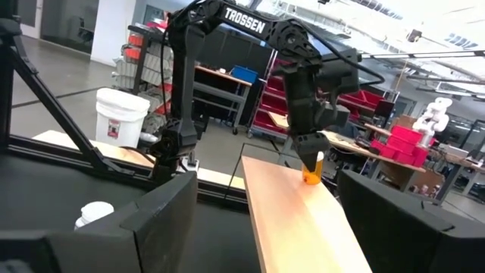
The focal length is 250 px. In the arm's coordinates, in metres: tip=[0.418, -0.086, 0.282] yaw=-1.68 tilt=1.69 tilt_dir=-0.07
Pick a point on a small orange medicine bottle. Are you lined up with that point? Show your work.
Small orange medicine bottle: at (313, 179)
Going straight down, the gripper lands: below the picture
Offset right in the picture ≈ 0.179 m
Offset up in the picture ≈ 0.388 m
Picture right, in the arm's axes = (cos(yaw), sin(yaw)) = (cos(-1.68), sin(-1.68)) = (-0.109, -0.994)
Picture up, in the arm's axes = (-sin(yaw), cos(yaw)) = (0.994, -0.109)
Move = offset right × picture right + offset up × picture up = 0.179 × (-0.109, -0.994) + 0.388 × (0.994, -0.109) = (0.366, -0.220) m
Target = tip + move = (0.418, -0.086) + (0.366, -0.220) = (0.784, -0.306) m
Distance to move = √(0.366² + (-0.220)²) = 0.427 m
Lined up (within 0.02 m)? 0.427 ≥ 0.02, so no
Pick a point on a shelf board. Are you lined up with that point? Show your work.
Shelf board: at (295, 221)
Going straight down, the gripper lands: below the picture
Offset right in the picture ≈ 0.115 m
Offset up in the picture ≈ 0.232 m
Picture right, in the arm's axes = (cos(yaw), sin(yaw)) = (cos(-1.68), sin(-1.68)) = (-0.109, -0.994)
Picture up, in the arm's axes = (-sin(yaw), cos(yaw)) = (0.994, -0.109)
Move = offset right × picture right + offset up × picture up = 0.115 × (-0.109, -0.994) + 0.232 × (0.994, -0.109) = (0.218, -0.140) m
Target = tip + move = (0.418, -0.086) + (0.218, -0.140) = (0.636, -0.226) m
Distance to move = √(0.218² + (-0.140)²) = 0.259 m
Lined up (within 0.02 m)? 0.259 ≥ 0.02, so no
